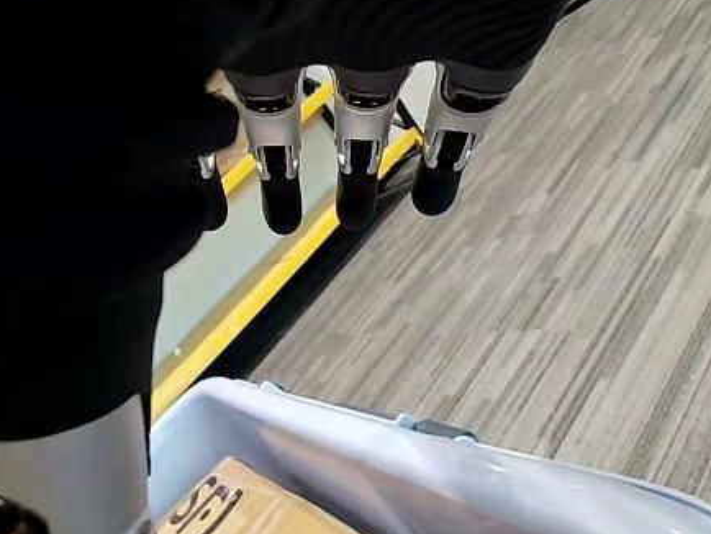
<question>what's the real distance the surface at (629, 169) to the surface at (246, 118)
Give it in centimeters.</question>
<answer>105.8</answer>
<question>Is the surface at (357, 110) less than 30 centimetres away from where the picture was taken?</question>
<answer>Yes</answer>
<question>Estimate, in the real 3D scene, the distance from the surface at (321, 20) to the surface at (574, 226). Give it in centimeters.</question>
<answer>102.5</answer>
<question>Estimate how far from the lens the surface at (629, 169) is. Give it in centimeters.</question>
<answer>103.4</answer>
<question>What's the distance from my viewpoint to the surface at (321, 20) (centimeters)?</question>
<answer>7.6</answer>
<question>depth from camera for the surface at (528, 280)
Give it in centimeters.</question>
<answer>97.6</answer>
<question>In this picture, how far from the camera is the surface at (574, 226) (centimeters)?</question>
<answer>101.0</answer>
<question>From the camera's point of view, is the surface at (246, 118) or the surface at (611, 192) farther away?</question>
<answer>surface at (611, 192)</answer>
